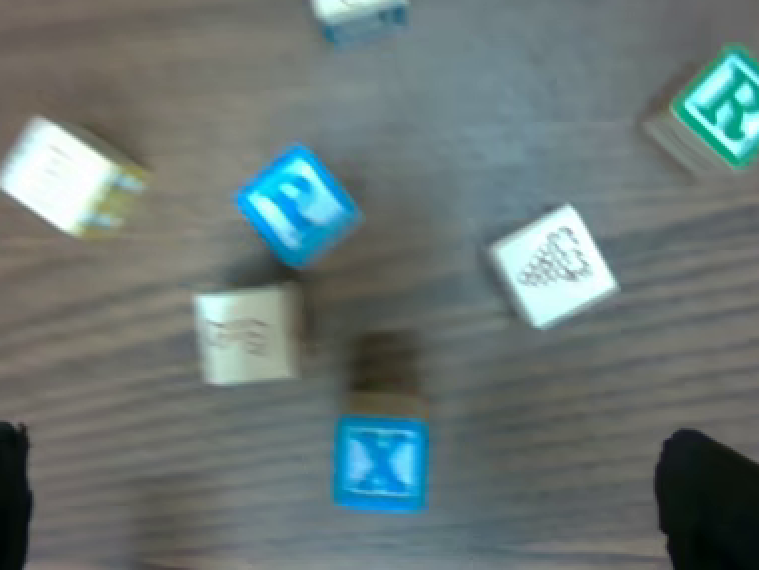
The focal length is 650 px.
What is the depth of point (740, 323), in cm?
23.0
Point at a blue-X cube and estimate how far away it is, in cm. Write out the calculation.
Position in the image: (380, 443)
Opposite edges: (378, 510), (384, 416)
Size in pixels = √((384 − 378)² + (510 − 416)²) = 94 px
True size ≈ 3.1 cm
Depth = focal length × true size ÷ size in pixels = 650 × 3.1 ÷ 94 = 21.4 cm
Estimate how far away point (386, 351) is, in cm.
24.0
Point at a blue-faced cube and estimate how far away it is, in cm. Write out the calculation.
Position in the image: (296, 205)
Opposite edges: (266, 168), (330, 247)
Size in pixels = √((330 − 266)² + (247 − 168)²) = 102 px
True size ≈ 3.3 cm
Depth = focal length × true size ÷ size in pixels = 650 × 3.3 ÷ 102 = 21.0 cm
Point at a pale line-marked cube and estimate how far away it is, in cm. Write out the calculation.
Position in the image: (554, 269)
Opposite edges: (530, 226), (576, 312)
Size in pixels = √((576 − 530)² + (312 − 226)²) = 98 px
True size ≈ 3.1 cm
Depth = focal length × true size ÷ size in pixels = 650 × 3.1 ÷ 98 = 20.6 cm
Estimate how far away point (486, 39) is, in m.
0.236
